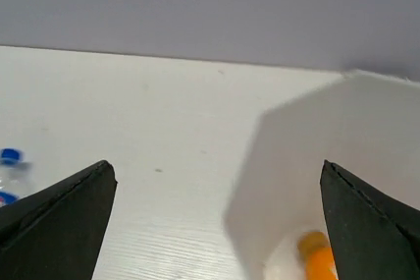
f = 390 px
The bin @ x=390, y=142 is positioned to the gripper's right.
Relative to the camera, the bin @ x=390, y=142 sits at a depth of 13.6 inches.
